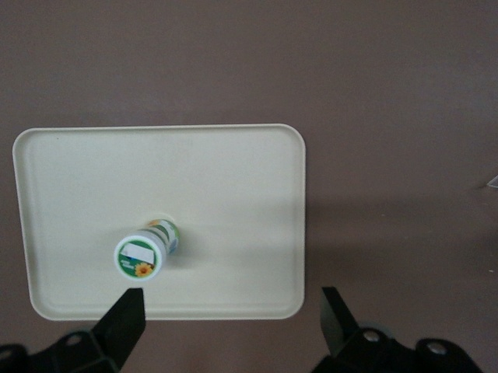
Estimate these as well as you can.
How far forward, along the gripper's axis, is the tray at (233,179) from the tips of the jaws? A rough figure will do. 25 cm
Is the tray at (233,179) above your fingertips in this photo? yes
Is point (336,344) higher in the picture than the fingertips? no
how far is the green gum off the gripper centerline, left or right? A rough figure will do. 11 cm to the left
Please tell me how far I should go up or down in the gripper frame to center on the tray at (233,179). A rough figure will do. 3 cm up
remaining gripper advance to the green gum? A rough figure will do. 17 cm
